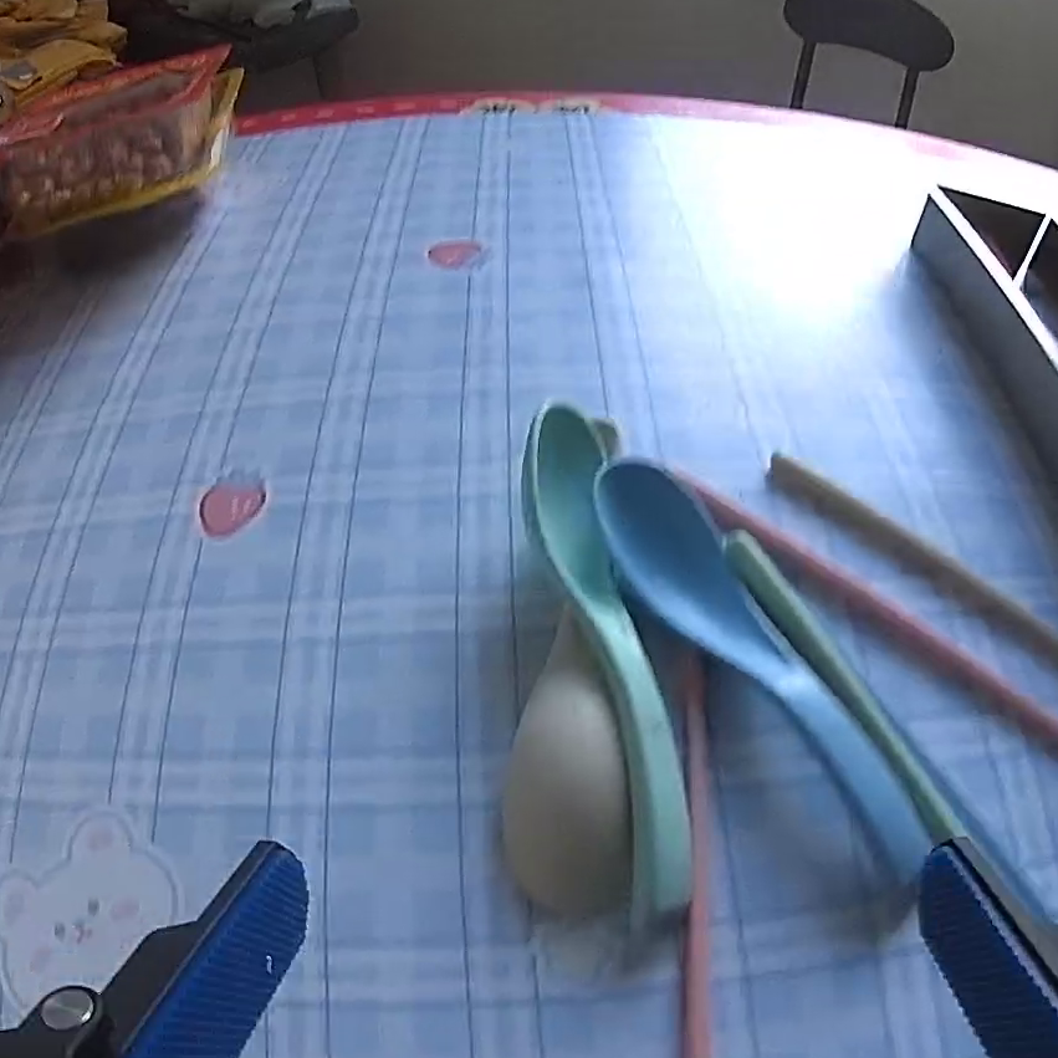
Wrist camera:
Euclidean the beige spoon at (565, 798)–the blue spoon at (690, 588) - 7 cm.
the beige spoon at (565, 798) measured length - 8 cm.
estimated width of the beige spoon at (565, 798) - 3 cm.
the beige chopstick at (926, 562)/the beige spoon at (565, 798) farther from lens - The beige chopstick.
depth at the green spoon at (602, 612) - 20 cm.
